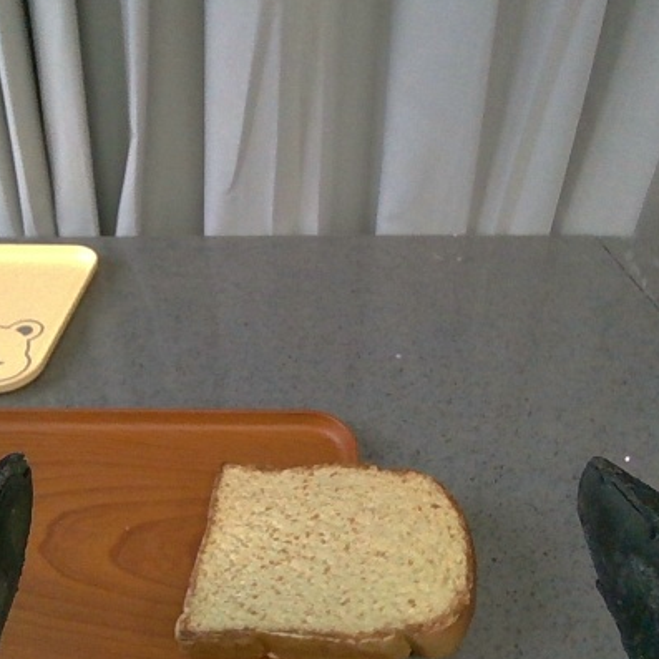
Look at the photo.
- Is moving up or moving down in the wrist cam view what aims the gripper at the top slice at pixel (x=329, y=563)?
- Down.
- Estimate how much forward motion is left before the fingertips draw level with the top slice at pixel (x=329, y=563).
- ~15.9 cm.
- Based on this wrist cam shot, is the plate at pixel (x=123, y=477) left of where the TCP is now? (Y/N)
- Y.
- In camera terms, does the TCP go up or down to point at the plate at pixel (x=123, y=477)?
- Down.
